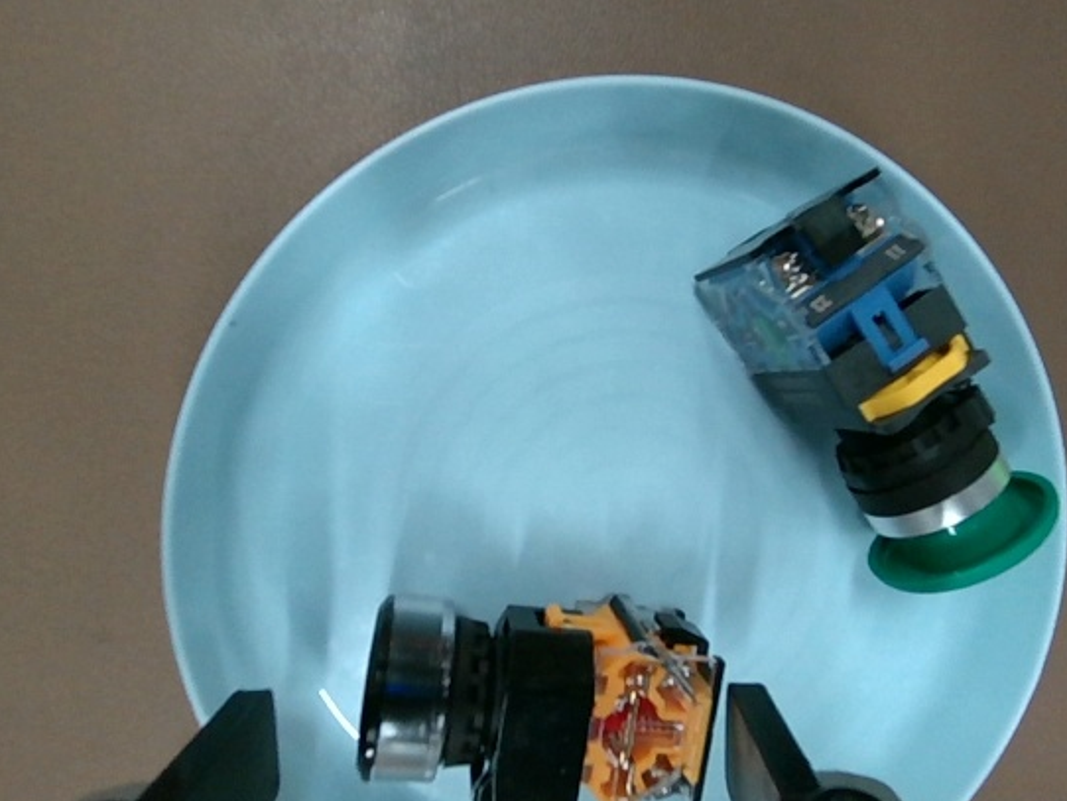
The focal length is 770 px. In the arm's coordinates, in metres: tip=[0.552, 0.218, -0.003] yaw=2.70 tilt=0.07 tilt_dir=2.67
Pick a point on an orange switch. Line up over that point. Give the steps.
Orange switch: at (567, 723)
Where the gripper would land: (505, 704)
Error right in the picture: about 0.011 m
Error up in the picture: about 0.010 m (as if seen from straight overhead; perspective puts the point's pixel below the landing spot)
Picture right, in the arm's axes = (cos(yaw), sin(yaw)) = (cos(2.70), sin(2.70)) = (-0.904, 0.427)
Picture up, in the arm's axes = (-sin(yaw), cos(yaw)) = (-0.427, -0.904)
Move = error right * picture right + error up * picture up = 0.011 * (-0.904, 0.427) + 0.010 * (-0.427, -0.904) = (-0.014, -0.004) m
Target = tip + move = (0.552, 0.218) + (-0.014, -0.004) = (0.538, 0.214) m
Length of the move = sqrt((-0.014)^2 + (-0.004)^2) = 0.015 m
Lined up to begin with (within 0.02 m)? 0.015 < 0.02, so yes
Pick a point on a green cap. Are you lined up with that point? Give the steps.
Green cap: at (965, 540)
Where the gripper would land: (505, 704)
Error right in the picture: about 0.090 m
Error up in the picture: about 0.038 m
Picture right, in the arm's axes = (cos(yaw), sin(yaw)) = (cos(2.70), sin(2.70)) = (-0.904, 0.427)
Picture up, in the arm's axes = (-sin(yaw), cos(yaw)) = (-0.427, -0.904)
Move = error right * picture right + error up * picture up = 0.090 * (-0.904, 0.427) + 0.038 * (-0.427, -0.904) = (-0.098, 0.004) m
Target = tip + move = (0.552, 0.218) + (-0.098, 0.004) = (0.454, 0.222) m
Length of the move = sqrt((-0.098)^2 + 0.004^2) = 0.098 m
Lined up (within 0.02 m)? 0.098 >= 0.02, so no
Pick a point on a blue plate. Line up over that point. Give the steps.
Blue plate: at (506, 369)
Where the gripper would land: (505, 704)
Error right in the picture: about 0.002 m
Error up in the picture: about 0.072 m
Picture right, in the arm's axes = (cos(yaw), sin(yaw)) = (cos(2.70), sin(2.70)) = (-0.904, 0.427)
Picture up, in the arm's axes = (-sin(yaw), cos(yaw)) = (-0.427, -0.904)
Move = error right * picture right + error up * picture up = 0.002 * (-0.904, 0.427) + 0.072 * (-0.427, -0.904) = (-0.033, -0.064) m
Target = tip + move = (0.552, 0.218) + (-0.033, -0.064) = (0.519, 0.154) m
Length of the move = sqrt((-0.033)^2 + (-0.064)^2) = 0.072 m
Lined up to begin with (within 0.02 m)? 0.072 >= 0.02, so no
